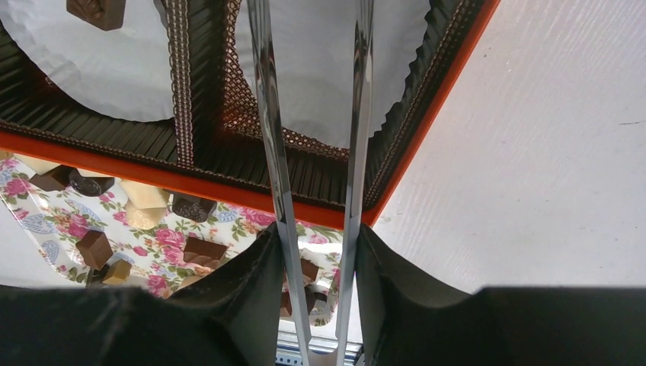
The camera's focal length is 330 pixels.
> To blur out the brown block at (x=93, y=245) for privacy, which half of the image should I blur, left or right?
left
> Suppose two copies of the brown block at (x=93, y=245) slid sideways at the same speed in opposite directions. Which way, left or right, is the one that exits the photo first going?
left
